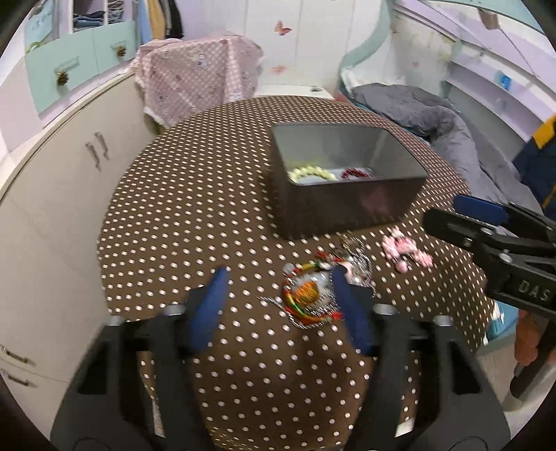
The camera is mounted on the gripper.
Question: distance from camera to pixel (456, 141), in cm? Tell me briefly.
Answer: About 66.6 centimeters from the camera.

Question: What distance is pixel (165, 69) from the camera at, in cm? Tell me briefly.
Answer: 72.2 centimeters, roughly.

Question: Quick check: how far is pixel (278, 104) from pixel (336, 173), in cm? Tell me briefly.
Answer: Roughly 23.2 centimeters in a straight line.

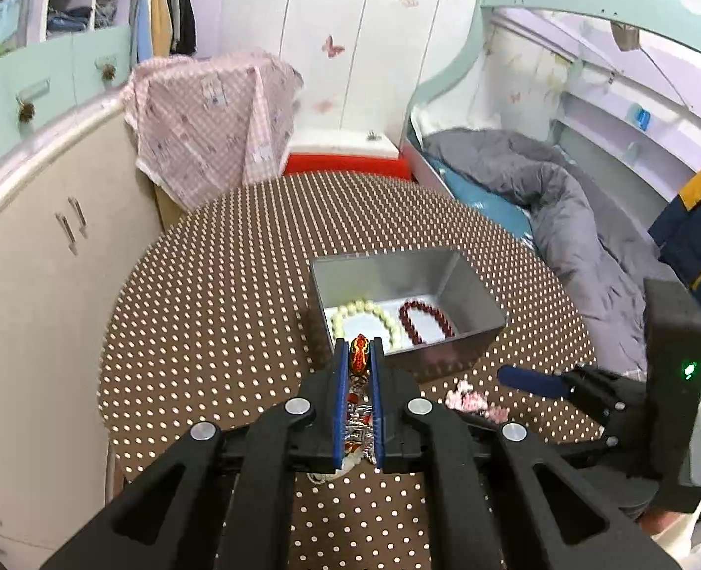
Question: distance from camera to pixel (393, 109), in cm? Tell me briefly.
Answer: About 152.6 centimeters from the camera.

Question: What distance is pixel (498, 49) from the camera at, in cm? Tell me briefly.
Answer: 125.3 centimeters, roughly.

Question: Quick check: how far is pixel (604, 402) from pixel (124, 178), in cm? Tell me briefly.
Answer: Roughly 115.1 centimeters in a straight line.

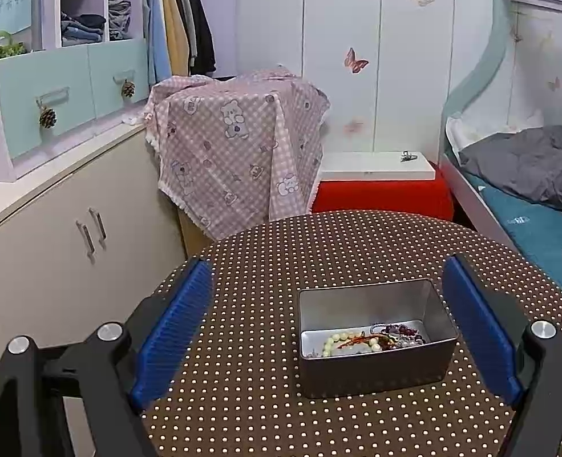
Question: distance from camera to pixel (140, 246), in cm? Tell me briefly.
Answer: About 109.6 centimeters from the camera.

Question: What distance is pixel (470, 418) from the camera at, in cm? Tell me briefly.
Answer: 25.8 centimeters, roughly.

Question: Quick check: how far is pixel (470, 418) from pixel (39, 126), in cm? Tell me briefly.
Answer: Roughly 100.2 centimeters in a straight line.

